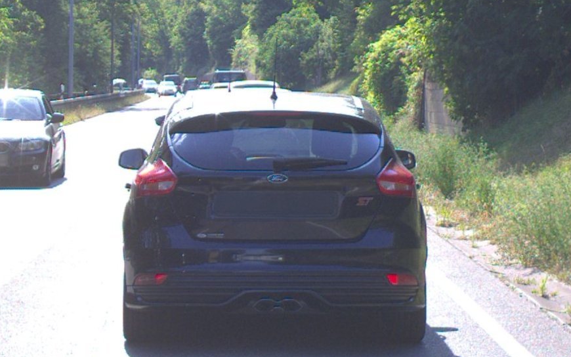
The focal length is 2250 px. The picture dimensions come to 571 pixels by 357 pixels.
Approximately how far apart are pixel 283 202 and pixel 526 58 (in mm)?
26753

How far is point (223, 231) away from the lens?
1247 cm

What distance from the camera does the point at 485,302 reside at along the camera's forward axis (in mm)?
15470

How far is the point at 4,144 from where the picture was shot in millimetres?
34409

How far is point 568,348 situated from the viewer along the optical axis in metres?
12.9

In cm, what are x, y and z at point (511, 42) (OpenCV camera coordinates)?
(396, -235, 3936)

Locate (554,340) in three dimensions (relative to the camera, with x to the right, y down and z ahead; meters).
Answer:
(1.59, 0.95, 13.32)

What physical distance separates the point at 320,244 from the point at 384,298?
46cm

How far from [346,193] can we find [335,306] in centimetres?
65

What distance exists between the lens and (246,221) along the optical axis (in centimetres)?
1245

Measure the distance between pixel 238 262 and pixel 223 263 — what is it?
9cm

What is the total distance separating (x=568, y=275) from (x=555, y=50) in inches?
866

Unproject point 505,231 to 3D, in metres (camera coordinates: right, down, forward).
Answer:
(2.14, 0.51, 21.90)

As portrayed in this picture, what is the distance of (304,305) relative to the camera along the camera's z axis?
1242cm

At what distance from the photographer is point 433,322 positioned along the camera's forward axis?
508 inches

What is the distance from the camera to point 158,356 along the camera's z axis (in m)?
12.6

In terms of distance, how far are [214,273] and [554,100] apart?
26287 mm

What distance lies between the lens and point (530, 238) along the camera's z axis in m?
19.2
